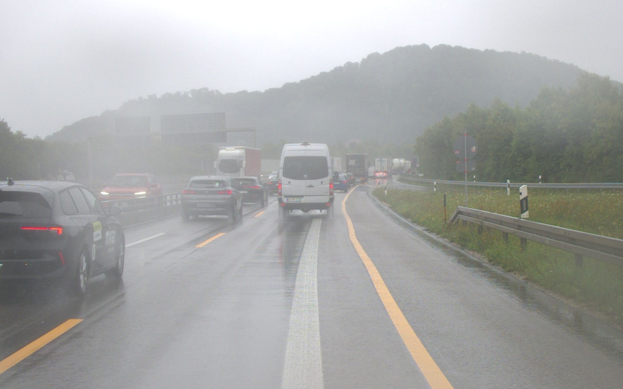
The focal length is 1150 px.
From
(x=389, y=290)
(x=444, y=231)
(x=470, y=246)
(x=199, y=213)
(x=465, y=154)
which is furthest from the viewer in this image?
(x=199, y=213)

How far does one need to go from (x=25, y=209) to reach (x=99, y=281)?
45.5 inches

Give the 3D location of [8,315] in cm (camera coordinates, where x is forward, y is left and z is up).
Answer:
(1275, 336, -133)

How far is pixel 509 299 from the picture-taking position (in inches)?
561

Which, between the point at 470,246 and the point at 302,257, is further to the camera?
the point at 302,257

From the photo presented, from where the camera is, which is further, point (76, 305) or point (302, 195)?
point (302, 195)

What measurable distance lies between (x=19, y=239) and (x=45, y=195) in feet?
1.85

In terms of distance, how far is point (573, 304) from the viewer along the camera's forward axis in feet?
47.1

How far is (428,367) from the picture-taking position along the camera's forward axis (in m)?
9.07

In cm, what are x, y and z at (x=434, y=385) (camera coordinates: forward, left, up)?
(847, -91, -140)

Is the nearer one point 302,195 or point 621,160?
point 302,195

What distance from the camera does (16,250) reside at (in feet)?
41.6

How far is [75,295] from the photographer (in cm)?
1288

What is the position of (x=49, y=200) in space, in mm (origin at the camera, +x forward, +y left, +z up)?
(12959, 2950, -72)

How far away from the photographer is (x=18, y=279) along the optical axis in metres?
12.9

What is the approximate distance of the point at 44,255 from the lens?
42.3 feet

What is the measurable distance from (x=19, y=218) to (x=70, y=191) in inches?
25.2

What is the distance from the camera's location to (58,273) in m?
12.9

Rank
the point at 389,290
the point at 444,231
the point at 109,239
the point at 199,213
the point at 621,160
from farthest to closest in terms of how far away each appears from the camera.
the point at 621,160
the point at 199,213
the point at 444,231
the point at 389,290
the point at 109,239

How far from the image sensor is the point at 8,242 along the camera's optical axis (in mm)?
12801

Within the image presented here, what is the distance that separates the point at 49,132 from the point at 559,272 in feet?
25.2

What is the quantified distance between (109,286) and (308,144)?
26.7 m

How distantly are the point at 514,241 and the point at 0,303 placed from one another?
9995 millimetres
